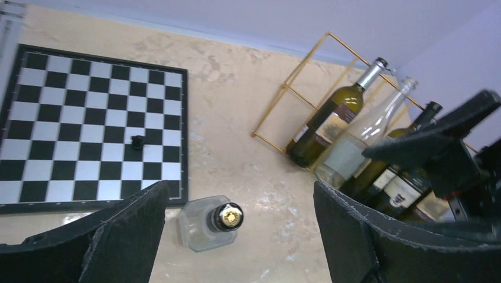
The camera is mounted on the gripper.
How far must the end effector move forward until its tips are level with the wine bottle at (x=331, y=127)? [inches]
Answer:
12.4
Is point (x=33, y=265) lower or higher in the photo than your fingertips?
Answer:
lower
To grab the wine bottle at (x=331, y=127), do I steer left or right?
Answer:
right
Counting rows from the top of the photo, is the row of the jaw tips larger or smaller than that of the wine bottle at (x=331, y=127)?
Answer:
larger
